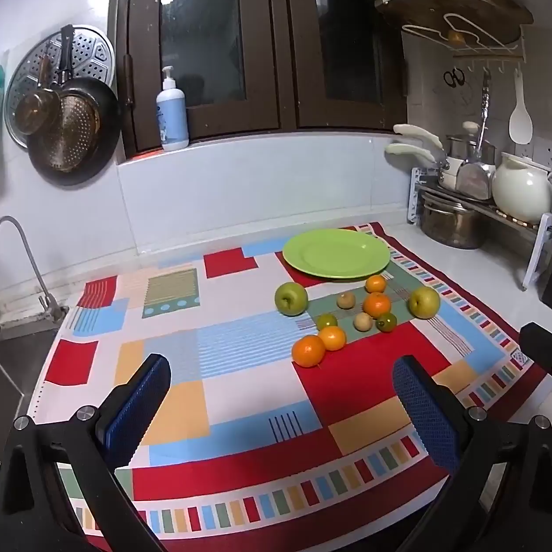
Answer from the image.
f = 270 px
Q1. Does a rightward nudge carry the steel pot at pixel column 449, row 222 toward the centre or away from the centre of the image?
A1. Away from the centre

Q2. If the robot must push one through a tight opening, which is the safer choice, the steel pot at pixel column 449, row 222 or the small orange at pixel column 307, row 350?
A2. The small orange

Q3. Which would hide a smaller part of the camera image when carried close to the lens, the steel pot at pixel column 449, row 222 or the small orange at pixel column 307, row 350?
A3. The small orange

